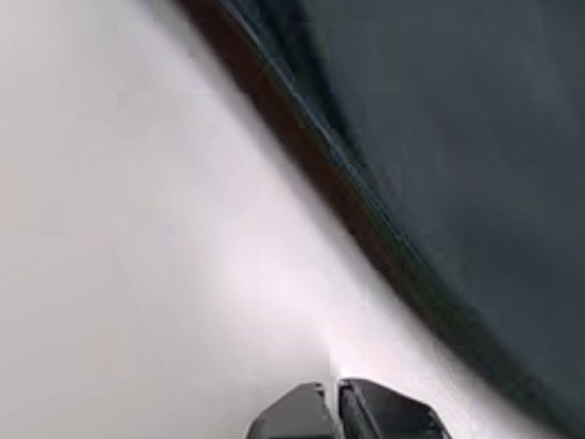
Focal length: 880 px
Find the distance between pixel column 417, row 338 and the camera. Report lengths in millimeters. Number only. 119
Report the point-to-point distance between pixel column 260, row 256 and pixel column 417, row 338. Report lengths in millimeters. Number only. 26
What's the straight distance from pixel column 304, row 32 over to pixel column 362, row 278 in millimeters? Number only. 34
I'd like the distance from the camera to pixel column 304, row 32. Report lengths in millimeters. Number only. 122
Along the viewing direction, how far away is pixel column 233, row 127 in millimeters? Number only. 114
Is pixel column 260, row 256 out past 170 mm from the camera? no
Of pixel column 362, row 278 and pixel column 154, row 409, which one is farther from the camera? pixel column 362, row 278
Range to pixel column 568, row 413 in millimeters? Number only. 121
